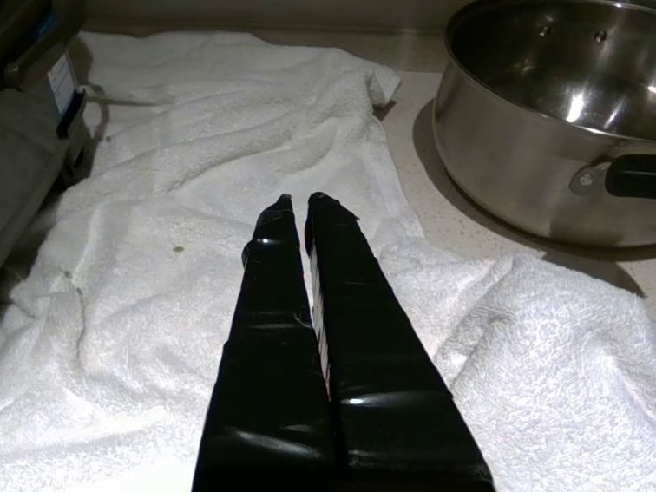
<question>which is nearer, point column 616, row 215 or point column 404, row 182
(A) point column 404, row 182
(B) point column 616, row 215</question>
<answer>B</answer>
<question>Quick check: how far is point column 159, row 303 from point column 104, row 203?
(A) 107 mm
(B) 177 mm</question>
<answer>A</answer>
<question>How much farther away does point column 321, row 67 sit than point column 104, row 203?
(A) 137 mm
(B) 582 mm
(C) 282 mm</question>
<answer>A</answer>
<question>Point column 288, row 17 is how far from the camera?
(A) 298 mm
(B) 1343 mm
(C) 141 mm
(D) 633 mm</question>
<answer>D</answer>
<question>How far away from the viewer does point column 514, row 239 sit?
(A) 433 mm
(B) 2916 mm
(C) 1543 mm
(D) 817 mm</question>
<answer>A</answer>
